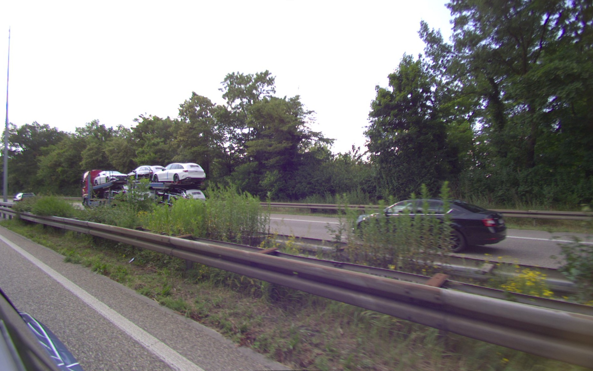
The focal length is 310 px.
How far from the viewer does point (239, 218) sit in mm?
5602

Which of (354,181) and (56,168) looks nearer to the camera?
(354,181)

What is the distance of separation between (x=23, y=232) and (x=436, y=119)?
71.3ft

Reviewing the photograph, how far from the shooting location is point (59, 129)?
3078 inches

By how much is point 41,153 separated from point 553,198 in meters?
95.6

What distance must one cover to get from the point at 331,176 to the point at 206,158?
1845 centimetres

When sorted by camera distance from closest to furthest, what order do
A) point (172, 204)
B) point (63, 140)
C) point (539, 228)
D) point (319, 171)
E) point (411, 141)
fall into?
1. point (172, 204)
2. point (539, 228)
3. point (411, 141)
4. point (319, 171)
5. point (63, 140)

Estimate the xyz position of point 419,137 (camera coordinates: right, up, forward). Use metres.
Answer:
(8.06, 2.91, 19.51)

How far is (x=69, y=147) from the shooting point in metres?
59.5

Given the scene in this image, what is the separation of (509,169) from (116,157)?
148ft

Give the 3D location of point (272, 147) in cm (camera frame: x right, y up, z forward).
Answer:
(-158, 293, 2530)

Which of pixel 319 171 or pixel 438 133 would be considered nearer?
pixel 438 133

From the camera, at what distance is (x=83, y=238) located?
8.75 m

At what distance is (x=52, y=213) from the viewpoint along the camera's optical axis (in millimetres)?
9701

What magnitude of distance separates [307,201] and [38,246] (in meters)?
17.9

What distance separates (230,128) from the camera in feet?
107

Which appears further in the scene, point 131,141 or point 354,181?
point 131,141

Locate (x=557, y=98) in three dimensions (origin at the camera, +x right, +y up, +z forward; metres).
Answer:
(11.59, 3.64, 13.48)

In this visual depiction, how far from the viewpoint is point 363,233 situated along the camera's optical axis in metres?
12.2

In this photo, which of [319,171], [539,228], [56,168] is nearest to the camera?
[539,228]

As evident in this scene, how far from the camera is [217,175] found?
20.8m

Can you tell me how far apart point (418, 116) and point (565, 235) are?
682 inches

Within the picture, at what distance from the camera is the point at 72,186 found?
6044cm
